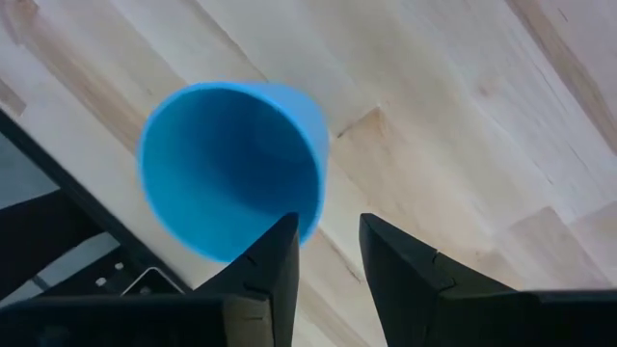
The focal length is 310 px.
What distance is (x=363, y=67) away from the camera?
19.5 cm

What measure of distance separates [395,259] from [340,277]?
18.7 cm

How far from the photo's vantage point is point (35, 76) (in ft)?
0.790

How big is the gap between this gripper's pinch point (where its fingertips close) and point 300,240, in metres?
0.021

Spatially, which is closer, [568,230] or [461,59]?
[461,59]

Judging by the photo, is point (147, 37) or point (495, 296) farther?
point (147, 37)

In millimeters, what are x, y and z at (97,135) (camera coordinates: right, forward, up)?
(-167, 249, 30)

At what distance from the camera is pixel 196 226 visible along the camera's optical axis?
5.72 inches

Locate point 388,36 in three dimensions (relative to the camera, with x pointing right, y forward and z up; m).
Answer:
(0.049, 0.186, 0.081)

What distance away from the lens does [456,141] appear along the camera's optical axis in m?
0.200

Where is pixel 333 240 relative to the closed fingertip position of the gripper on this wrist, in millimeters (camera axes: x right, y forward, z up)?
(10, 134, -34)

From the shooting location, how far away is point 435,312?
6.0cm

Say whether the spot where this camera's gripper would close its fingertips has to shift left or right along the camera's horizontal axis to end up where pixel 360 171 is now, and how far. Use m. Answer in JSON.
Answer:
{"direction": "right", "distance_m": 0.026}

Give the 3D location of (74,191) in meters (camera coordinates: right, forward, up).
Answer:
(-0.204, 0.274, -0.017)

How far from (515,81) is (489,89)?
1.4 cm

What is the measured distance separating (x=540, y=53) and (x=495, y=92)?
1.14 inches

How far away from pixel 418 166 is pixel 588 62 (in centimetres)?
10.6

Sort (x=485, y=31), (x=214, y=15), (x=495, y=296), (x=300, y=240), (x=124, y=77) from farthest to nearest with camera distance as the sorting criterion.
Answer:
(x=124, y=77), (x=214, y=15), (x=485, y=31), (x=300, y=240), (x=495, y=296)

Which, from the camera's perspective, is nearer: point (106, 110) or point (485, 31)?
point (485, 31)

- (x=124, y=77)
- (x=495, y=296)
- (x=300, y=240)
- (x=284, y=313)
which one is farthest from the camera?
(x=124, y=77)

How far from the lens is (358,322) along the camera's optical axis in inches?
10.47

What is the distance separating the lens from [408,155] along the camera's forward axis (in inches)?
8.22

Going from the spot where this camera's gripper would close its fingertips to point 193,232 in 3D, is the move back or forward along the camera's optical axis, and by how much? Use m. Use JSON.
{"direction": "forward", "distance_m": 0.033}

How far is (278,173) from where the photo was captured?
212 mm

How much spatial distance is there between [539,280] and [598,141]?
0.103m

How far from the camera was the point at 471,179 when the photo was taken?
20.7cm

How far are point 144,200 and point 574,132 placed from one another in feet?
1.013
